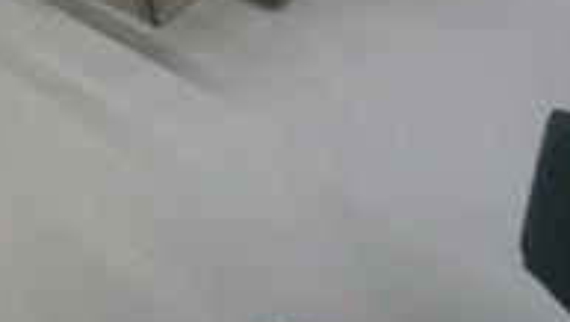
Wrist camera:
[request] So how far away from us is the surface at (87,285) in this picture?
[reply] 18.6 centimetres, roughly.
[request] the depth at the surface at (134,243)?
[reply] It's about 19.6 centimetres away.
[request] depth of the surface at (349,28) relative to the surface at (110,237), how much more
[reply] Around 7.1 centimetres deeper.
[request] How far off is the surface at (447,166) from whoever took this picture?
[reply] I'd say 22.3 centimetres.
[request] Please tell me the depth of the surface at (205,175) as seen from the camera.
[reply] It's roughly 21.5 centimetres from the lens.
